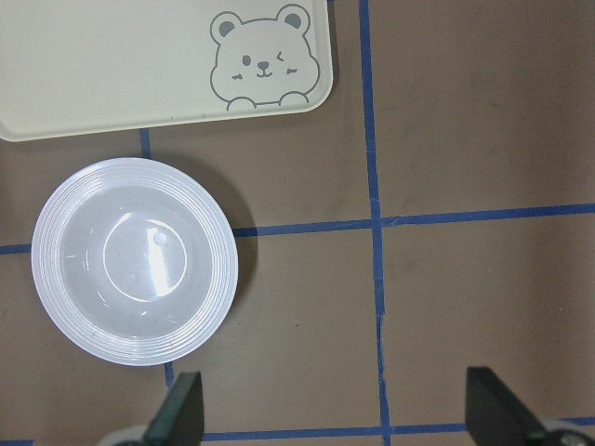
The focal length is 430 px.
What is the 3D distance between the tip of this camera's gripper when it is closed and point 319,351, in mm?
338

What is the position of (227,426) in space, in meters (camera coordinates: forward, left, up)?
(0.504, 0.084, -0.238)

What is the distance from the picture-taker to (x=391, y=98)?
451mm

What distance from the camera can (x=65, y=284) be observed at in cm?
46.7

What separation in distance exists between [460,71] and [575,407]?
39.0 centimetres

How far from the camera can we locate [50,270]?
18.21 inches

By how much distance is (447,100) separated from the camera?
448 mm

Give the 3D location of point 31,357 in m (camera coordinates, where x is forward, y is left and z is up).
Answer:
(0.509, 0.318, -0.159)

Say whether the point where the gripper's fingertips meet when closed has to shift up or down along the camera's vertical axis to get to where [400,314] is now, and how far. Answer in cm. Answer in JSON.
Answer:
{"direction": "down", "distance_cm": 4.3}

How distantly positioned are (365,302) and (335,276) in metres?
0.045

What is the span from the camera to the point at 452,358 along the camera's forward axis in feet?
1.572

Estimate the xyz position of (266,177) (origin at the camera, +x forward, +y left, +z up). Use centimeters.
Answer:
(46.8, 3.6, 5.0)

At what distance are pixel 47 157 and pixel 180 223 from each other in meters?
0.169

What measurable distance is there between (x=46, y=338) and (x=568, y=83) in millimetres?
639

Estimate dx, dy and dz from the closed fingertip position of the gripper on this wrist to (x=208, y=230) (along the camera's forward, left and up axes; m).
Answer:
(0.288, 0.106, 0.049)

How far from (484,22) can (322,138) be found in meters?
0.201

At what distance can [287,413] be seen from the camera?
1.632 ft

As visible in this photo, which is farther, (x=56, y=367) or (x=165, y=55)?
(x=56, y=367)

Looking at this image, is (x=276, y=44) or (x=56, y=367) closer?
(x=276, y=44)

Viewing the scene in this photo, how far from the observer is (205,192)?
44.0cm

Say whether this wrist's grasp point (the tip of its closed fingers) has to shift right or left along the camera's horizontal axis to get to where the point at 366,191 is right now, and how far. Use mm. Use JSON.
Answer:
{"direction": "right", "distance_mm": 60}

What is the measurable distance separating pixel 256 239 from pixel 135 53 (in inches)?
9.26

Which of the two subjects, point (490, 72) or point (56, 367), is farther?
point (56, 367)

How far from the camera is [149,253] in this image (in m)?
0.481

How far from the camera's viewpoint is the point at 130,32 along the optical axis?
0.455m
